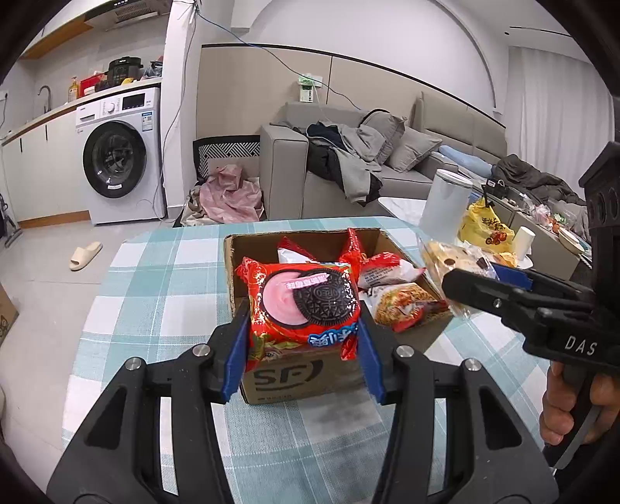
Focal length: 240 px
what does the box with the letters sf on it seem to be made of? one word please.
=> cardboard
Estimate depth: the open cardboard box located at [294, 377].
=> About 200 millimeters
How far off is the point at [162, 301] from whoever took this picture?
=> About 346 millimeters
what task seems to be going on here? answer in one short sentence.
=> a gripper is moving a snack packet into or out of a box.
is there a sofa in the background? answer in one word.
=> yes
